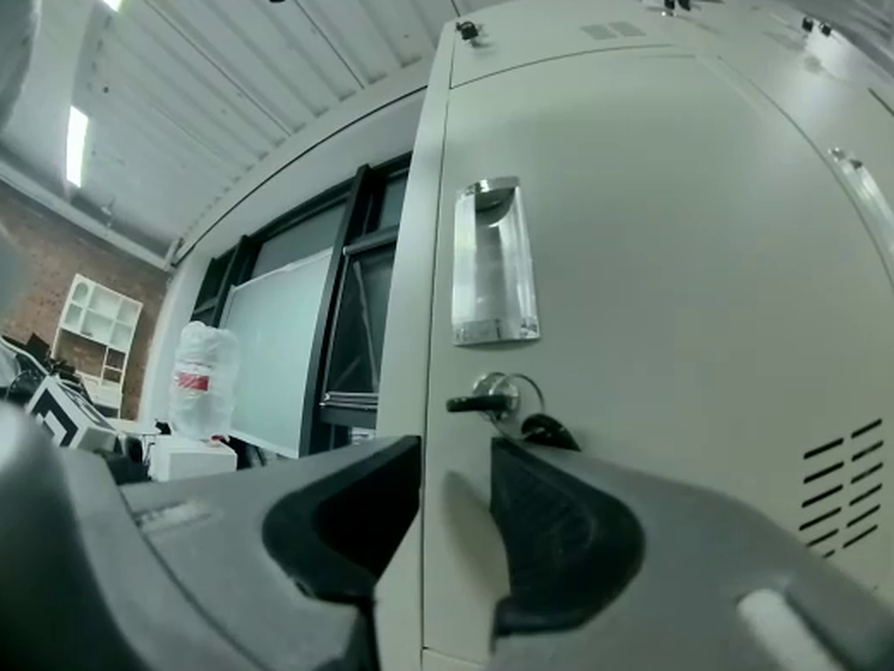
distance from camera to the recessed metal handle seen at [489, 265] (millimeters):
138
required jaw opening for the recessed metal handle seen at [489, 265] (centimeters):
4.2
